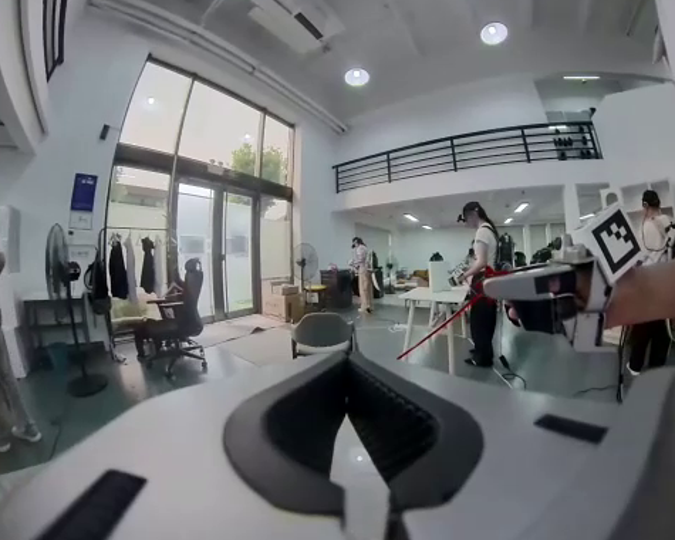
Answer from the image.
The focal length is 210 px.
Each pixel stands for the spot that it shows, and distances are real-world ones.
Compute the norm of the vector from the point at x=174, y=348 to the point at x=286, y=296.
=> 189 cm
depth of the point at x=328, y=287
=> 449 cm
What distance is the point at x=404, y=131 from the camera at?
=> 427 cm
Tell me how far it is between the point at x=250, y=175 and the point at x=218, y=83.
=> 193 cm
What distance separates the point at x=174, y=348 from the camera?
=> 195 cm
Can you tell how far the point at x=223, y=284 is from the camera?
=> 343 cm
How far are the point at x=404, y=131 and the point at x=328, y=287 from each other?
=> 397 cm
